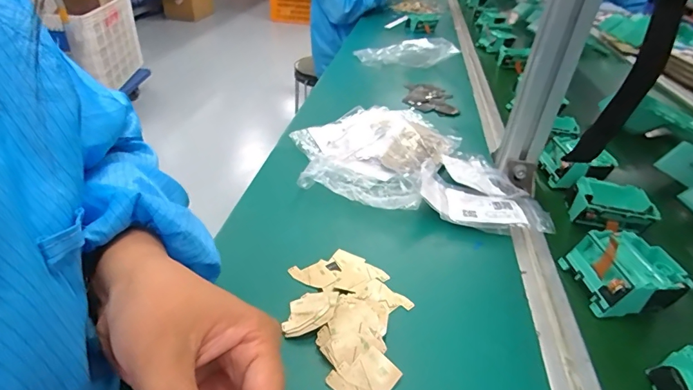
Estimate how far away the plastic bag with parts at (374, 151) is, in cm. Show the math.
Endpoints: (290, 133), (452, 152)
True size ≈ 21.1 cm
Size in the image = √((452 - 290)² + (152 - 133)²) = 163 px
Focal length ≈ 410 px
Distance = focal length × true size / size in the image = 410 × 21.1 / 163 = 53.1 cm
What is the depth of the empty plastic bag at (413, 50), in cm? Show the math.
Endpoints: (354, 55), (459, 50)
True size ≈ 23.6 cm
Size in the image = √((459 - 354)² + (55 - 50)²) = 105 px
Distance = focal length × true size / size in the image = 410 × 23.6 / 105 = 92.2 cm
